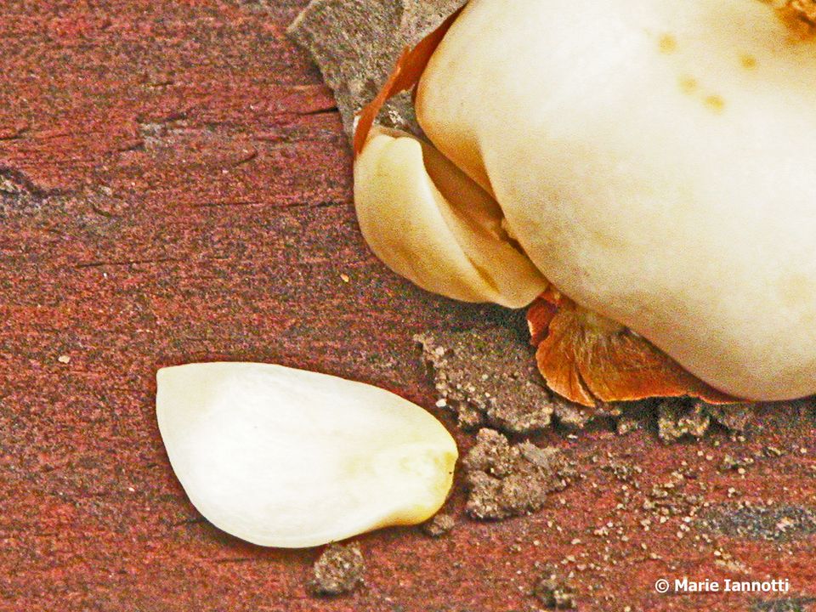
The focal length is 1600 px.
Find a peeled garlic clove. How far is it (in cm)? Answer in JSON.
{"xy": [298, 452], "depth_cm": 15.2}
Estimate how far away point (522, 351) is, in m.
0.16
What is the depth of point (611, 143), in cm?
13.9
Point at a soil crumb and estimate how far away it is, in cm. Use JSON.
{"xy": [494, 381], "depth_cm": 15.4}
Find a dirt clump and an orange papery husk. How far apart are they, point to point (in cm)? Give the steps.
Dirt clump: pixel (512, 476), depth ≈ 15.2 cm
Orange papery husk: pixel (605, 359), depth ≈ 15.4 cm
Difference in the image plane ≈ 1.4 cm
Depth difference = 15.4 - 15.2 = 0.2 cm
Distance = √(difference in the image plane² + depth difference²) = √(1.4² + 0.2²) = 1.4 cm
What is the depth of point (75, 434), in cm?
15.5
